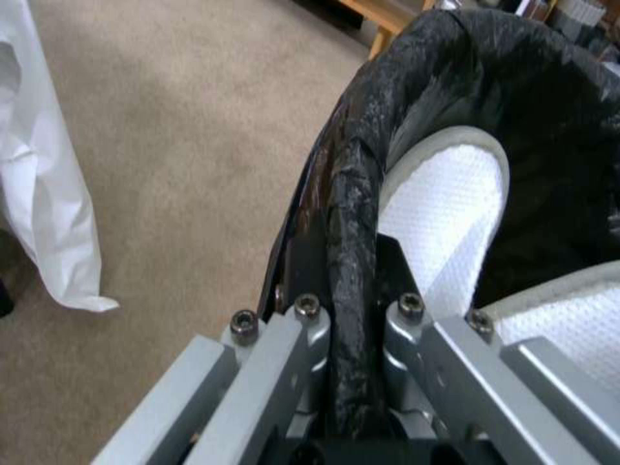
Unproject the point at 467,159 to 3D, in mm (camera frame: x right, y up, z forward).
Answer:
(89, 29, 176)

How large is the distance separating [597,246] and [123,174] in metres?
0.74

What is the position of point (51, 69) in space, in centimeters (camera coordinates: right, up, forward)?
(-62.5, 29.2, 76.8)

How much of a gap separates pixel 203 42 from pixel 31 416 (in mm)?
922

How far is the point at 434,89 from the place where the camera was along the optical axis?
14.9 centimetres

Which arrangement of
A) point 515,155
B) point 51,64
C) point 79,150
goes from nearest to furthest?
point 515,155 < point 79,150 < point 51,64

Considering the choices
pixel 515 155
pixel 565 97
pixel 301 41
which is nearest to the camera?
pixel 565 97

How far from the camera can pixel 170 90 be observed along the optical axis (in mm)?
865

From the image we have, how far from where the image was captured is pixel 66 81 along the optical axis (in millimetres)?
761

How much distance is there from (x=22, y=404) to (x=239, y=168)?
505 mm

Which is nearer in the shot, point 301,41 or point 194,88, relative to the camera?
point 194,88

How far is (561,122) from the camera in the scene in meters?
0.17

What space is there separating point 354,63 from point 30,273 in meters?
1.21

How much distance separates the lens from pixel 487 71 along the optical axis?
158 millimetres

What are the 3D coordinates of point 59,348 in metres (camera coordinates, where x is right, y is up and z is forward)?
(-0.358, -0.129, 0.451)

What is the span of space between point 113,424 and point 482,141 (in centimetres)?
49.3

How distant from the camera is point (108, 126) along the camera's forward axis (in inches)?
28.33

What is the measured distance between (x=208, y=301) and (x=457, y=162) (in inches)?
18.87

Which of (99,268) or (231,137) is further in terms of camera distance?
(231,137)

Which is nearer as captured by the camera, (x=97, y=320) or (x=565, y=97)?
(x=565, y=97)

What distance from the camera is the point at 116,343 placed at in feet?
1.56

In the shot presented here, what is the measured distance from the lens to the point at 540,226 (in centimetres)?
20.4

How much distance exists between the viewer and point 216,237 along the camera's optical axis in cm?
64.0
